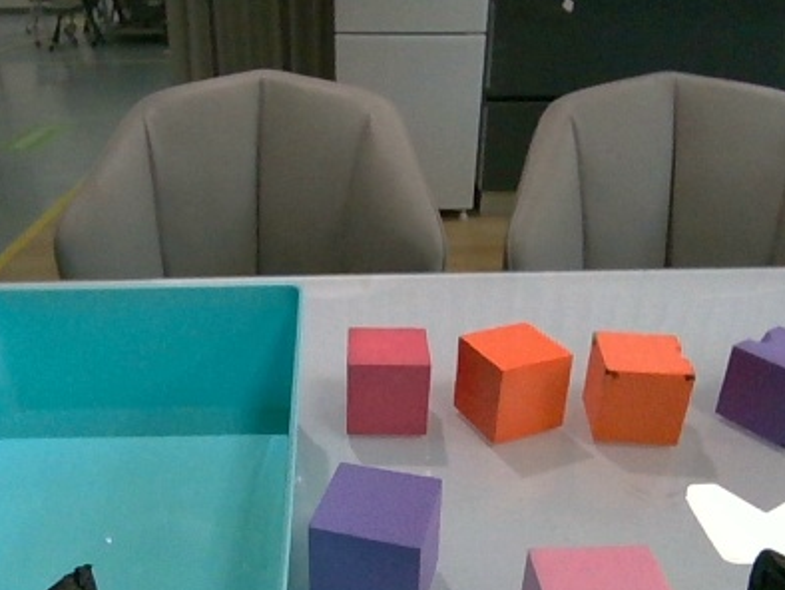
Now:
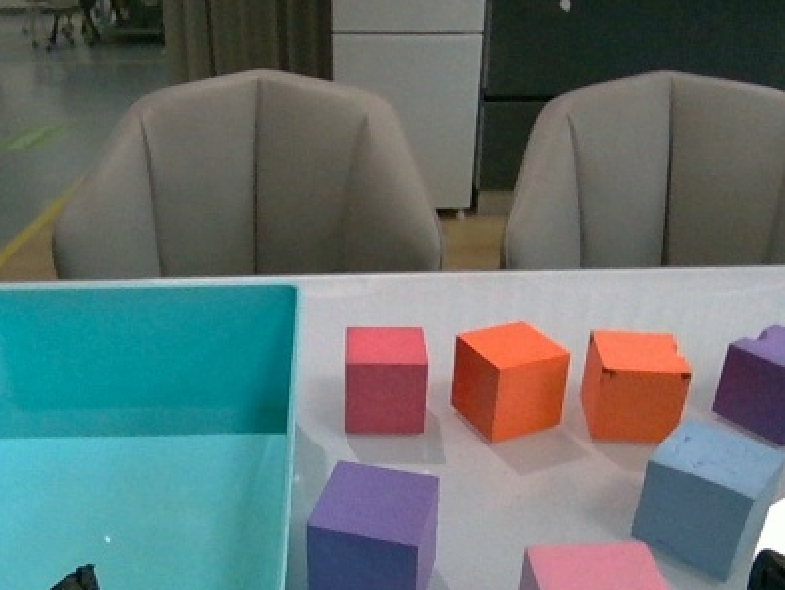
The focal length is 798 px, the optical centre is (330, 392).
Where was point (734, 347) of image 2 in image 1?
[737, 349]
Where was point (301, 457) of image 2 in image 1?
[303, 458]
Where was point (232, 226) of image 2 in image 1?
[234, 226]
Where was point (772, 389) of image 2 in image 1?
[775, 391]
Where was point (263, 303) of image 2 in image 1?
[266, 304]
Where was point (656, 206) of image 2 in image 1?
[659, 207]
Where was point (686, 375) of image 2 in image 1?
[689, 377]
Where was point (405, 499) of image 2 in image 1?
[407, 501]
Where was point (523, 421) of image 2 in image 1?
[525, 423]
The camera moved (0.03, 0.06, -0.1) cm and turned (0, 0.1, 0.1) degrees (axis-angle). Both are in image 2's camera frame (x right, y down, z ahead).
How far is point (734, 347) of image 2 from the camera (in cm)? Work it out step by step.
In image 1: (737, 349)
Lens distortion: small
Corrected for the turn = (737, 349) rotated by (0, -0.1, -0.1) degrees = (735, 348)
Disparity in x = 735 − 734 = 1 px, too small to triangulate
Depth by eye ≈ 57.4 cm
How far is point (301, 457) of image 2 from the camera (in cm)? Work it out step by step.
In image 1: (303, 458)
Lens distortion: small
Corrected for the turn = (303, 458) rotated by (0, -0.1, -0.1) degrees = (302, 458)
Disparity in x = 302 − 301 = 1 px, too small to triangulate
Depth by eye ≈ 56.5 cm
